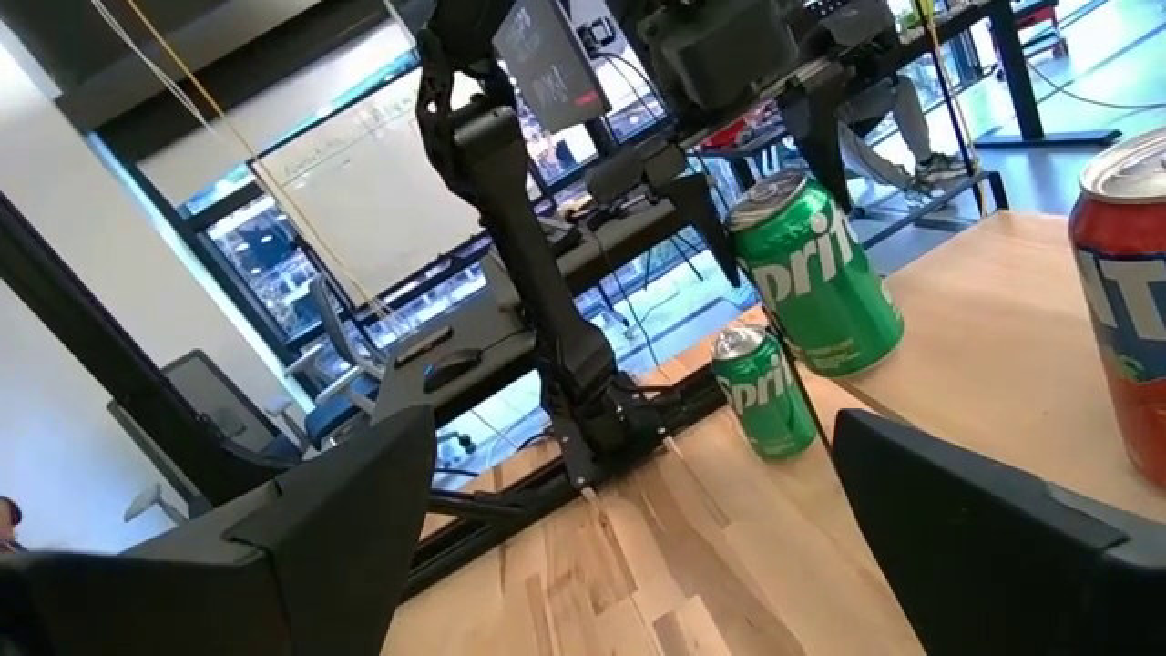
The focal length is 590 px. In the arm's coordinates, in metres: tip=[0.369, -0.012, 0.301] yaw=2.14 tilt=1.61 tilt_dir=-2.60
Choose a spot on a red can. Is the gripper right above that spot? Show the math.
Red can: pixel (1119, 212)
Going straight down, the gripper lands: below the image
Gap right in the image ≈ 0.141 m
Gap up in the image ≈ 0.076 m
Image right, in the arm's axes = (cos(yaw), sin(yaw)) = (cos(2.14), sin(2.14)) = (-0.539, 0.842)
Image up, in the arm's axes = (-sin(yaw), cos(yaw)) = (-0.842, -0.539)
Move = gap right × image right + gap up × image up = 0.141 × (-0.539, 0.842) + 0.076 × (-0.842, -0.539) = (-0.140, 0.078) m
New position = tip + move = (0.369, -0.012) + (-0.140, 0.078) = (0.229, 0.066) m
Distance to move = √((-0.140)² + 0.078²) = 0.160 m
Lined up (within 0.02 m)? 0.160 ≥ 0.02, so no
